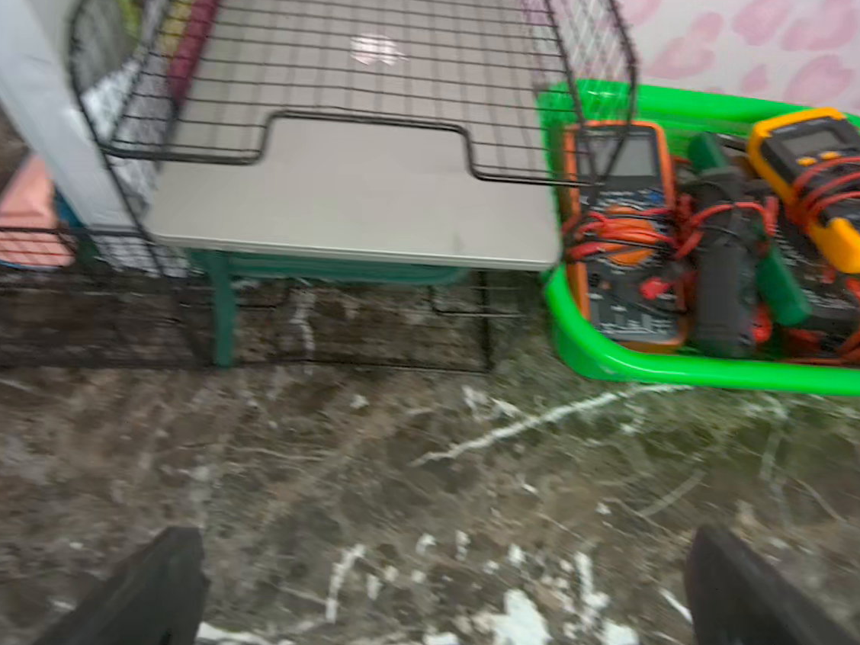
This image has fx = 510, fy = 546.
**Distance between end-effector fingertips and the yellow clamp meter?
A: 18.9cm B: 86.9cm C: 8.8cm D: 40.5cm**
D

